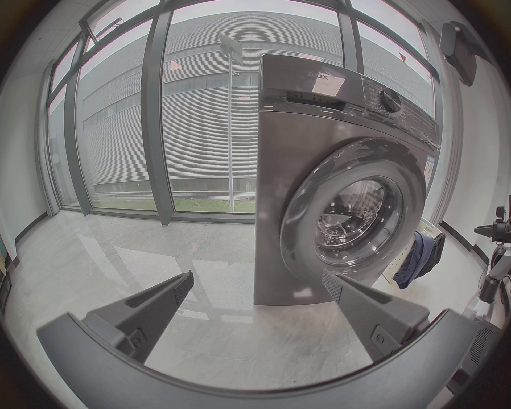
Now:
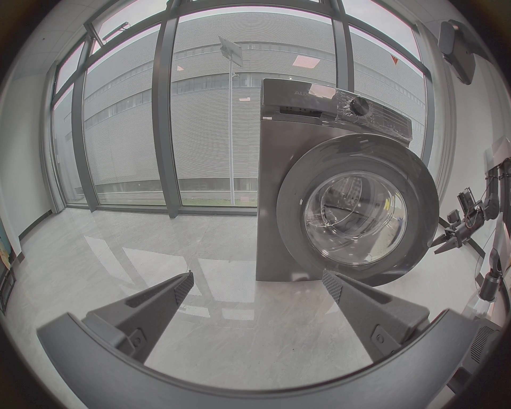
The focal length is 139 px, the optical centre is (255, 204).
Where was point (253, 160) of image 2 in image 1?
[253, 161]
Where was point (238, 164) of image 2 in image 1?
[237, 165]
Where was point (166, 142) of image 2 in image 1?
[157, 143]
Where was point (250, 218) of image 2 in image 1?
[247, 226]
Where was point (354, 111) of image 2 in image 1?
[385, 106]
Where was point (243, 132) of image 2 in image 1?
[243, 132]
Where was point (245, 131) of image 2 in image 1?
[245, 132]
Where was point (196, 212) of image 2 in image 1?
[190, 219]
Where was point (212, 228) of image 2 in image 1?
[207, 237]
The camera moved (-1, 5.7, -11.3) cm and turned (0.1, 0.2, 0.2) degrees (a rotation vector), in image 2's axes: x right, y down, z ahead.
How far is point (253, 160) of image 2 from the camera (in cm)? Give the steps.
In image 1: (253, 161)
Lens distortion: small
With the camera's turn undone = (253, 161) rotated by (-0.1, -0.2, -0.2) degrees = (252, 161)
Parallax in x = 252 - 253 = -1 px, too small to triangulate
Depth: about 112.5 cm
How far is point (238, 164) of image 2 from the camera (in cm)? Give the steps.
In image 1: (237, 165)
Lens distortion: small
With the camera's turn undone = (237, 165) rotated by (-0.1, -0.2, -0.2) degrees = (236, 165)
Parallax in x = 236 - 238 = -2 px, too small to triangulate
Depth: about 114.3 cm
